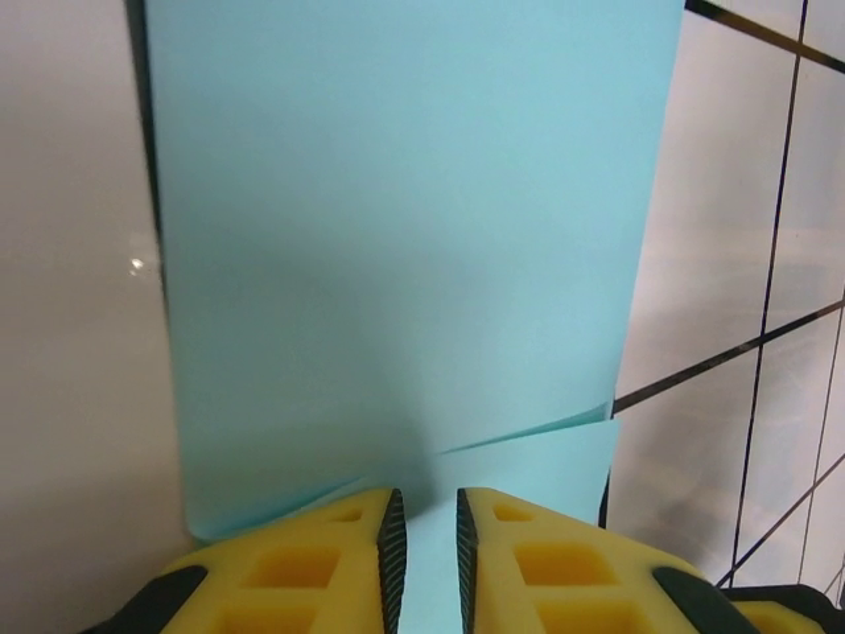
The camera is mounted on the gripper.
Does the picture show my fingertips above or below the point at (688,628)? Above
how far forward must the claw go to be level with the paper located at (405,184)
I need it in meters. 0.017
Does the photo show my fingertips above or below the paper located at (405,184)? Below
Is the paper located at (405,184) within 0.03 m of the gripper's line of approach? Nope
